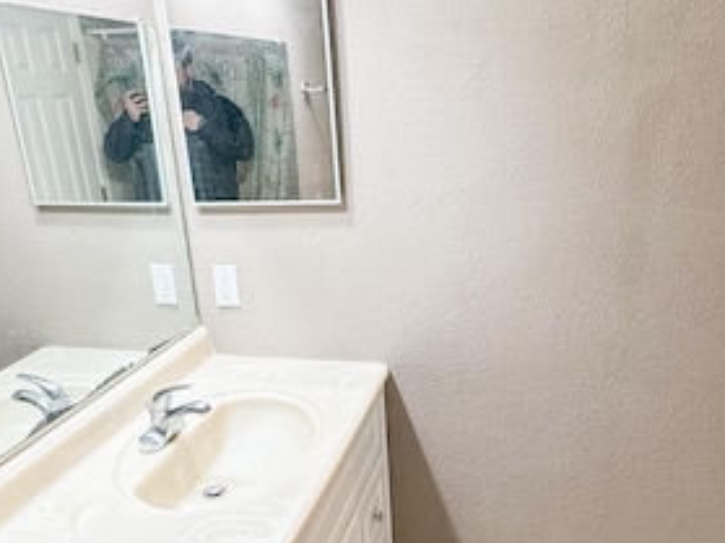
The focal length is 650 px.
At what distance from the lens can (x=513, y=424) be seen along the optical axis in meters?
1.69

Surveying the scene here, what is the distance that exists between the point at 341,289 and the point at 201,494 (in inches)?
24.5

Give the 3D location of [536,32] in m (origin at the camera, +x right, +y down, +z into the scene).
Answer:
(0.39, -0.50, 1.48)

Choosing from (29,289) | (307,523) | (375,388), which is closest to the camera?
(307,523)

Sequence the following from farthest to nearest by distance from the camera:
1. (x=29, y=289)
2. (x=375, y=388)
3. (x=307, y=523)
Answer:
(x=375, y=388), (x=29, y=289), (x=307, y=523)

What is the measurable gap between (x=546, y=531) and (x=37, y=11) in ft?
5.60

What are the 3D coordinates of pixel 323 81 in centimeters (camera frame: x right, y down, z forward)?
(-8, -42, 160)

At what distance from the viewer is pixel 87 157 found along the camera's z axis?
154cm

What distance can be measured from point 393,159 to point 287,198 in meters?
0.29

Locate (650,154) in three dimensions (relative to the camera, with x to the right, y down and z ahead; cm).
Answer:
(65, -25, 147)

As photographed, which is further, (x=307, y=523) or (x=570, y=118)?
(x=570, y=118)

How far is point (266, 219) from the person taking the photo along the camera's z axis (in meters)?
1.73

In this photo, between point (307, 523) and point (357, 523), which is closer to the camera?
point (307, 523)

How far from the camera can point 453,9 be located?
152 centimetres

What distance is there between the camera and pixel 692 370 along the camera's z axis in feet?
5.03

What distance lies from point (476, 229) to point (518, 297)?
0.65ft

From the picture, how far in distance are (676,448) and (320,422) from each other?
36.4 inches

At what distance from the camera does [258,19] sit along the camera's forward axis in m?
1.62

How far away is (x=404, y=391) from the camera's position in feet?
5.72

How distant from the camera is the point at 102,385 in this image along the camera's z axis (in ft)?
4.91

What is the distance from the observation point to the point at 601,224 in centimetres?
152

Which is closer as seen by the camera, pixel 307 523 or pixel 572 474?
pixel 307 523

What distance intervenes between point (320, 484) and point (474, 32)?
103 centimetres
